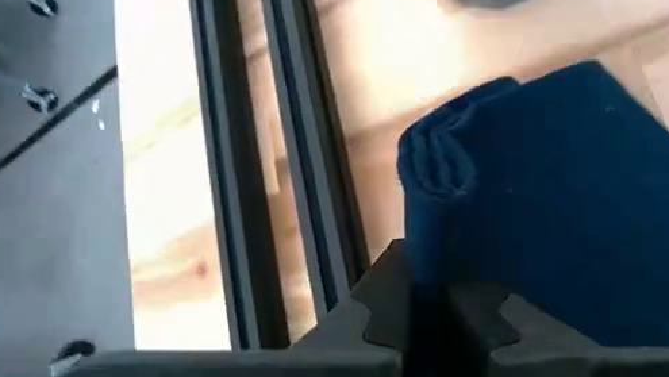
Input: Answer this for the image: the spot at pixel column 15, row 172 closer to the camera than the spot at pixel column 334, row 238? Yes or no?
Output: No
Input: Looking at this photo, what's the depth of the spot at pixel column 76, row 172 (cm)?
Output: Approx. 197 centimetres
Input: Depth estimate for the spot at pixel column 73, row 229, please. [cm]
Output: Approx. 192 centimetres
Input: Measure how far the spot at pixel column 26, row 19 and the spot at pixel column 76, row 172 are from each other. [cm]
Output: Approx. 111 centimetres
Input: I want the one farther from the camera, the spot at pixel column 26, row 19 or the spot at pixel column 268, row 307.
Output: The spot at pixel column 26, row 19
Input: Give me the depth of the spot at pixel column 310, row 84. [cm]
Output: Approx. 22 centimetres
